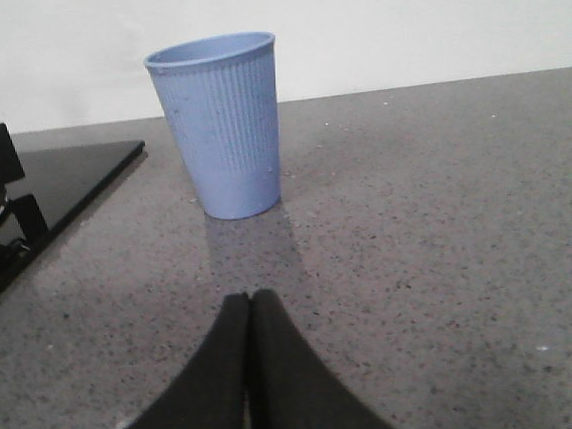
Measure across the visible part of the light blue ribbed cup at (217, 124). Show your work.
Physical span ≈ 12.7 cm
Endpoints: (207, 38), (230, 219)
Span in the image = √((230 − 207)² + (219 − 38)²) = 182 px
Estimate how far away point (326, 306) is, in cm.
23.4
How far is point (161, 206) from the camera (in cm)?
36.7
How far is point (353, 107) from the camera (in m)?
0.495
